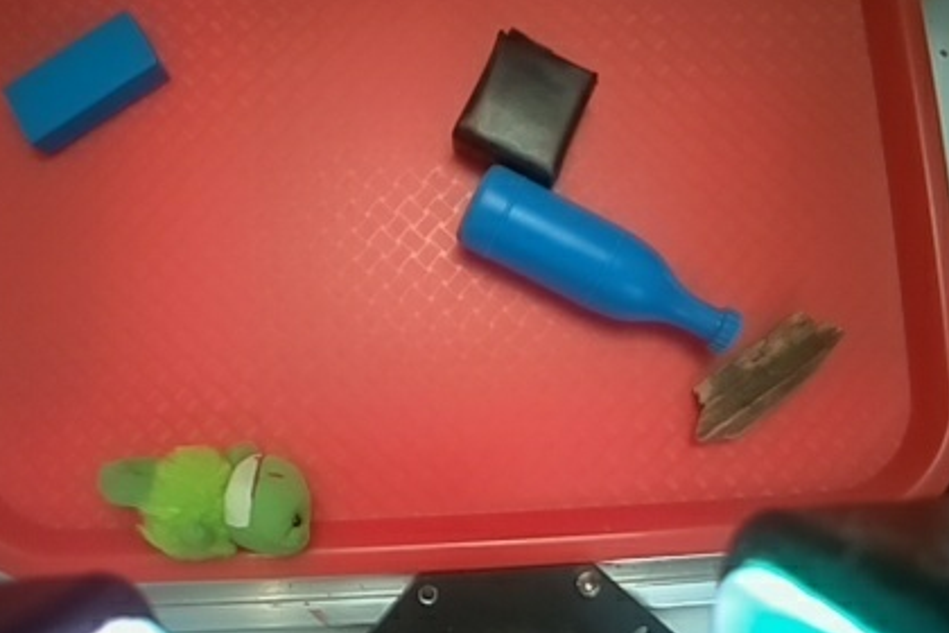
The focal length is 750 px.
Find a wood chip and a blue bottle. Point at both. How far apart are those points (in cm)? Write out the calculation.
Wood chip: pixel (758, 376), depth ~ 30.8 cm
Blue bottle: pixel (518, 224), depth ~ 29.3 cm
Offset across the image ~ 11.8 cm
Depth offset = 30.8 - 29.3 = 1.5 cm
Straight-line distance = sqrt(offset across the image**2 + depth offset**2) = sqrt(11.8**2 + 1.5**2) = 11.9 cm
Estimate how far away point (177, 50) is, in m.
0.321
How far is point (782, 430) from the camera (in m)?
0.314
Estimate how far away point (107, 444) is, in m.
0.306
